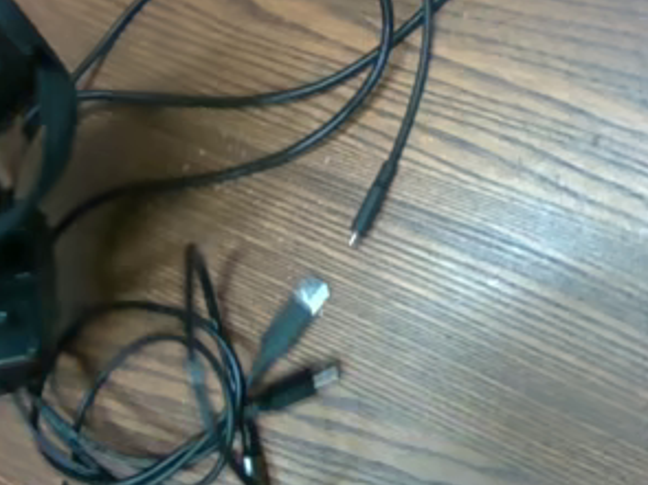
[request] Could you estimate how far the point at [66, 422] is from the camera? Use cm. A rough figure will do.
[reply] The camera is 37 cm from the point at [66, 422].
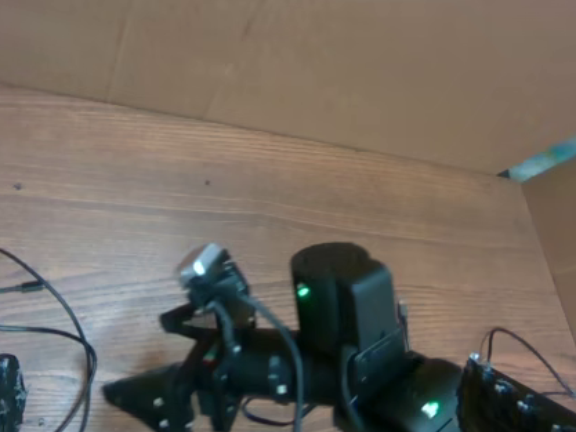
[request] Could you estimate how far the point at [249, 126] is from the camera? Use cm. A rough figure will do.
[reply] The camera is 74 cm from the point at [249, 126].
